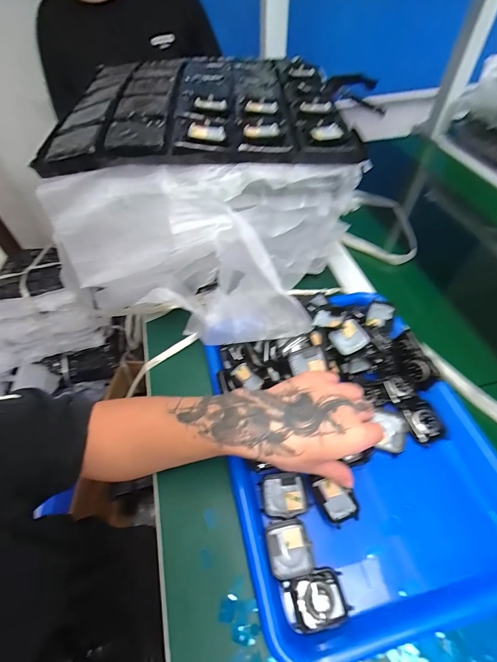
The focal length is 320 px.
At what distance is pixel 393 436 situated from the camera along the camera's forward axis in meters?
0.341

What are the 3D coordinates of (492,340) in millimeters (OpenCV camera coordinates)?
(1428, 57, 1864)

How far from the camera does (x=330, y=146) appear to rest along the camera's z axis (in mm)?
327

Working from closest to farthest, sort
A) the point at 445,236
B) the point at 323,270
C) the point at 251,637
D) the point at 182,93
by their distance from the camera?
1. the point at 251,637
2. the point at 182,93
3. the point at 323,270
4. the point at 445,236

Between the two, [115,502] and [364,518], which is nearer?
[364,518]

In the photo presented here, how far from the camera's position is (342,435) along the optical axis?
0.851ft

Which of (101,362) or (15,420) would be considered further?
(101,362)

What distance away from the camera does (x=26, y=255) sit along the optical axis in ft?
3.399

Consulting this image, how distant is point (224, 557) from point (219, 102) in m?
0.471

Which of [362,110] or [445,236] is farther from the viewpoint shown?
[445,236]

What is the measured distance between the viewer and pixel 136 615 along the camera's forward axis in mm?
355

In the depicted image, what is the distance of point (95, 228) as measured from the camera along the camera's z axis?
35.5cm

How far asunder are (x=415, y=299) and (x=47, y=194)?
2.087 metres

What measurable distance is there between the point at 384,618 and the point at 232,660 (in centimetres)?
12.3

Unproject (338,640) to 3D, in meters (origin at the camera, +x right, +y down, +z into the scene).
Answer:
(0.068, 0.233, 0.240)

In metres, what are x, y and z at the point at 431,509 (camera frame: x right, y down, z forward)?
(0.171, 0.167, 0.298)

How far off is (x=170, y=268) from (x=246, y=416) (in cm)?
20.6

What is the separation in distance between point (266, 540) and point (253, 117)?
428 millimetres

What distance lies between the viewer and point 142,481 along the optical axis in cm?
79.9

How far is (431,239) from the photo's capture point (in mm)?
1609

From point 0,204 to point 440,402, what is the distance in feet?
5.014

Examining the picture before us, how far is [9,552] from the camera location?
0.913 feet

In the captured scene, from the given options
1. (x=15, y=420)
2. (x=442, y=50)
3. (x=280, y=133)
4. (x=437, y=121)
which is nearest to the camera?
(x=15, y=420)
